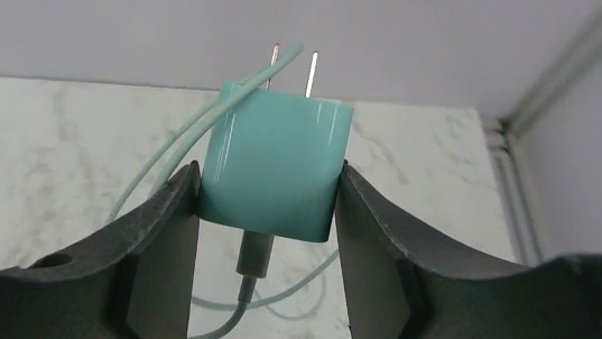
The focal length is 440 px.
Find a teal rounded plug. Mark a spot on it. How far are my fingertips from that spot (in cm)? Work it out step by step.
Where the fingertips would meet: pixel (268, 177), depth ≈ 14.9 cm
Teal rounded plug: pixel (277, 147), depth ≈ 12.8 cm
Ahead = object depth - fingertip depth = 12.8 - 14.9 = -2.1 cm
Right of the fingertips ≈ 0.3 cm
Down from the fingertips ≈ -1.1 cm
Total distance = √(ahead² + right² + down²) = √((-2.1)² + 0.3² + (-1.1)²) = 2.4 cm
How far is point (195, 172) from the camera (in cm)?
13.8
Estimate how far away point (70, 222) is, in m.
0.532
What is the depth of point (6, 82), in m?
0.644
